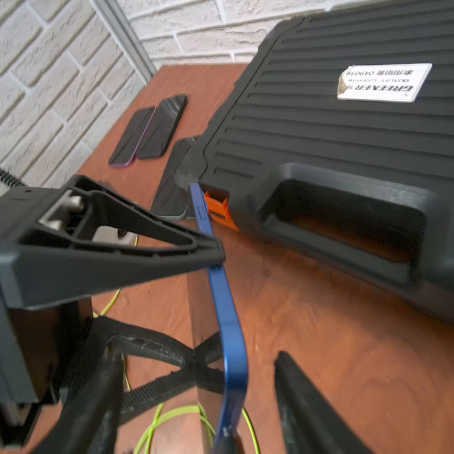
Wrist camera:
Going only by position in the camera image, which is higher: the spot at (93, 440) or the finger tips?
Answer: the finger tips
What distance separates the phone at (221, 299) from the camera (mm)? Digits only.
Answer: 102
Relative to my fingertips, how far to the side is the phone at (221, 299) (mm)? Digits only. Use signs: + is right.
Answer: +8
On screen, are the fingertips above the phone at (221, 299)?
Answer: no
